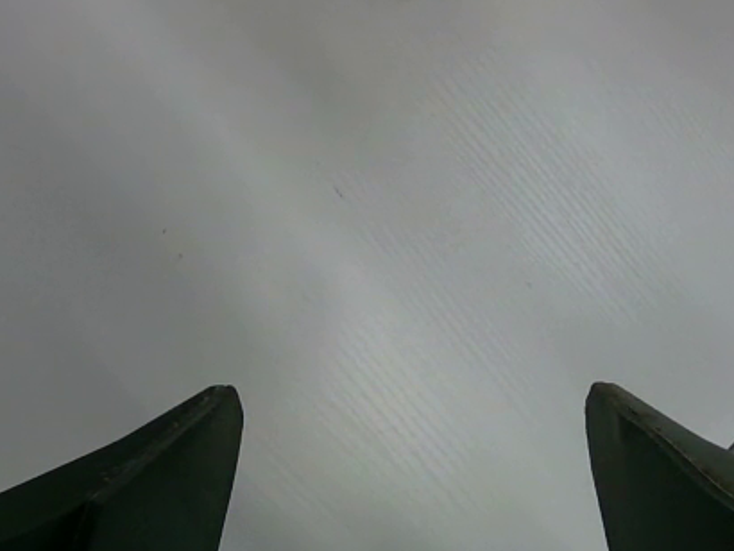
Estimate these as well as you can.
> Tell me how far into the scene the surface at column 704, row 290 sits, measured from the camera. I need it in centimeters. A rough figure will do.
41 cm
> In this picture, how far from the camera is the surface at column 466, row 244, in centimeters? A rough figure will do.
38 cm
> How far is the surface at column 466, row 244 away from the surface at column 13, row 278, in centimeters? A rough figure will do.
23 cm
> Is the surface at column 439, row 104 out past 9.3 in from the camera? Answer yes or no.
yes
